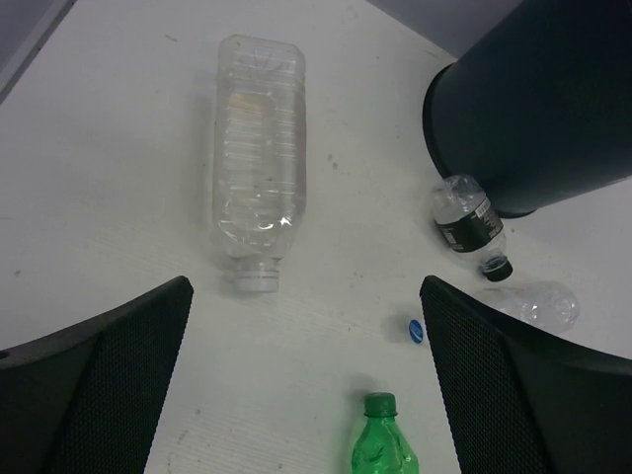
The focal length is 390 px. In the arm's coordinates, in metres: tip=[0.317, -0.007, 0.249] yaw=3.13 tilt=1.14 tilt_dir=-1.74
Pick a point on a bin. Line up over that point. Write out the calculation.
Bin: pixel (533, 99)
Where the gripper would land: (227, 329)
Gap right in the image ≈ 0.246 m
Gap up in the image ≈ 0.205 m
Image right, in the arm's axes = (cos(yaw), sin(yaw)) = (cos(3.13), sin(3.13)) = (-1.000, 0.012)
Image up, in the arm's axes = (-sin(yaw), cos(yaw)) = (-0.012, -1.000)
Move = gap right · image right + gap up · image up = 0.246 · (-1.000, 0.012) + 0.205 · (-0.012, -1.000) = (-0.248, -0.202) m
New position = tip + move = (0.317, -0.007) + (-0.248, -0.202) = (0.069, -0.209) m
Distance to move = √((-0.248)² + (-0.202)²) = 0.320 m
Lined up to begin with (within 0.02 m)? 0.320 ≥ 0.02, so no
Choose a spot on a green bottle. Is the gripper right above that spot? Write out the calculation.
Green bottle: pixel (379, 439)
Where the gripper would land: (227, 329)
Gap right in the image ≈ 0.142 m
Gap up in the image ≈ -0.100 m
Image right, in the arm's axes = (cos(yaw), sin(yaw)) = (cos(3.13), sin(3.13)) = (-1.000, 0.012)
Image up, in the arm's axes = (-sin(yaw), cos(yaw)) = (-0.012, -1.000)
Move = gap right · image right + gap up · image up = 0.142 · (-1.000, 0.012) + (-0.100) · (-0.012, -1.000) = (-0.141, 0.102) m
New position = tip + move = (0.317, -0.007) + (-0.141, 0.102) = (0.176, 0.095) m
Distance to move = √((-0.141)² + 0.102²) = 0.174 m
Lined up (within 0.02 m)? 0.174 ≥ 0.02, so no
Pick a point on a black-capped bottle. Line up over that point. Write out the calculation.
Black-capped bottle: pixel (472, 225)
Where the gripper would land: (227, 329)
Gap right in the image ≈ 0.247 m
Gap up in the image ≈ 0.111 m
Image right, in the arm's axes = (cos(yaw), sin(yaw)) = (cos(3.13), sin(3.13)) = (-1.000, 0.012)
Image up, in the arm's axes = (-sin(yaw), cos(yaw)) = (-0.012, -1.000)
Move = gap right · image right + gap up · image up = 0.247 · (-1.000, 0.012) + 0.111 · (-0.012, -1.000) = (-0.248, -0.108) m
New position = tip + move = (0.317, -0.007) + (-0.248, -0.108) = (0.069, -0.115) m
Distance to move = √((-0.248)² + (-0.108)²) = 0.270 m
Lined up to begin with (within 0.02 m)? 0.270 ≥ 0.02, so no
